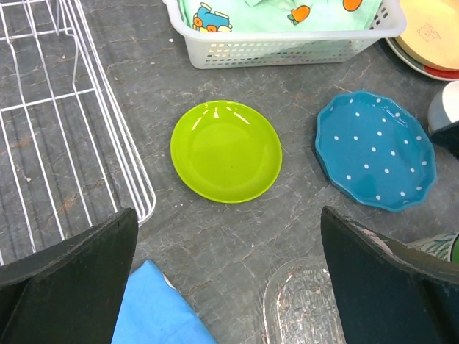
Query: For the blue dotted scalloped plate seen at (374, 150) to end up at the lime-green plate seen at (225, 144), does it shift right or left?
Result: left
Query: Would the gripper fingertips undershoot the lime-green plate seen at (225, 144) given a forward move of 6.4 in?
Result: Yes
